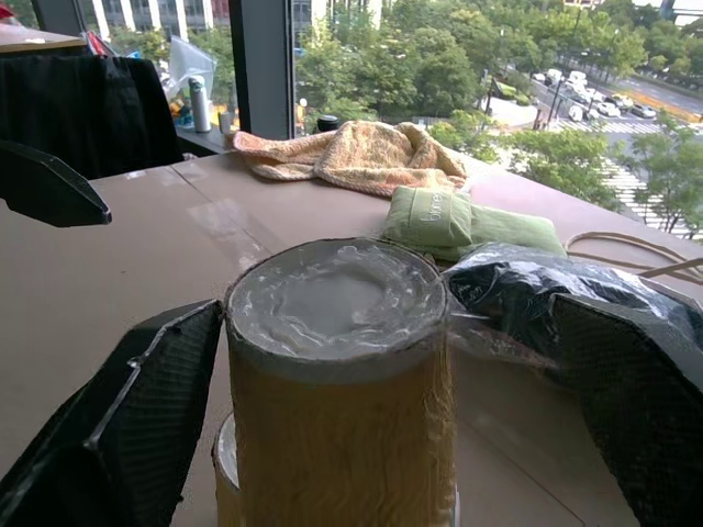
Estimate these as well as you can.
Q: Determine whether the spot at pixel column 189, row 187 or the spot at pixel column 628, row 460 is closer to the camera.
A: The spot at pixel column 628, row 460.
Q: Compute the depth of the spot at pixel column 395, row 447 in camera coordinates.
A: Approximately 8.4 cm.
Q: What's the camera's distance to the spot at pixel column 52, row 201?
A: Approximately 17.5 cm.
Q: closest to cam between the spot at pixel column 176, row 222 and the spot at pixel column 160, row 384?
A: The spot at pixel column 160, row 384.
Q: So how far away from us is the spot at pixel column 274, row 428 in this picture?
A: Approximately 8.3 cm.
